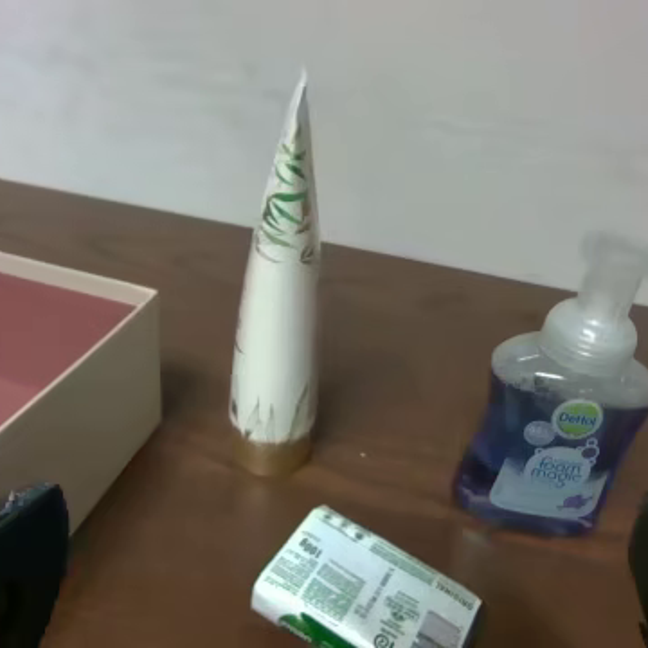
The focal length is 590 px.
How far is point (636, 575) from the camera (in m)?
0.093
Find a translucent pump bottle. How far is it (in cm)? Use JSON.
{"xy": [573, 387], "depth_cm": 26.7}
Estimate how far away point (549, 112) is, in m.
0.510
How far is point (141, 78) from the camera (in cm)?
57.2
